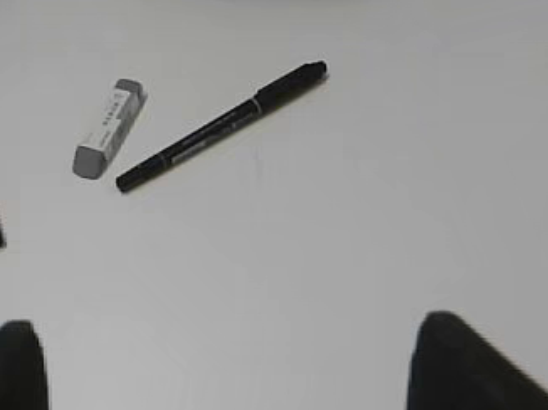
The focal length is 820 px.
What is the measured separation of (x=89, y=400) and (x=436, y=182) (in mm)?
202

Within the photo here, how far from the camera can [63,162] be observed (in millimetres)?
440

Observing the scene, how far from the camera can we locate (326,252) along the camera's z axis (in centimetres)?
40.3

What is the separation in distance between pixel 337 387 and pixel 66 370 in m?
0.122

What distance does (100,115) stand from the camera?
445 mm

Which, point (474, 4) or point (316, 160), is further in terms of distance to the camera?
point (474, 4)

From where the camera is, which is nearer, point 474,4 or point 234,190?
point 234,190

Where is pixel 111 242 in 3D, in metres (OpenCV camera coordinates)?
(-0.081, 0.019, 0.409)

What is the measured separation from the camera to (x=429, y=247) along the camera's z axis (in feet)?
1.325

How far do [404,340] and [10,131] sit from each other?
0.791ft

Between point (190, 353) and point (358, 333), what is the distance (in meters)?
0.077

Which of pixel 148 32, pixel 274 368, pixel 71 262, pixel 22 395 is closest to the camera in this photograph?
pixel 22 395

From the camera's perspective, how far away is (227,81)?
1.548 feet

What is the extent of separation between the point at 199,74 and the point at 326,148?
9.1 centimetres

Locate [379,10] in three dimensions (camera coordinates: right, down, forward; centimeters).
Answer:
(6.3, -11.7, 50.2)

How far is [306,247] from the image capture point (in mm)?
406

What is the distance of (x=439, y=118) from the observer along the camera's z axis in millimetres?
451

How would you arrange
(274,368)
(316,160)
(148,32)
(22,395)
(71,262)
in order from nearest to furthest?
(22,395) → (274,368) → (71,262) → (316,160) → (148,32)

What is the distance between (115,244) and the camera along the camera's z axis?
1.341 ft

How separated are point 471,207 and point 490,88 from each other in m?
0.083

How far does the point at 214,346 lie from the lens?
0.376 m

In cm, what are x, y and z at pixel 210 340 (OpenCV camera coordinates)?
(-2.9, 6.2, 37.7)

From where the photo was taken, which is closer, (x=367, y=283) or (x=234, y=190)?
(x=367, y=283)
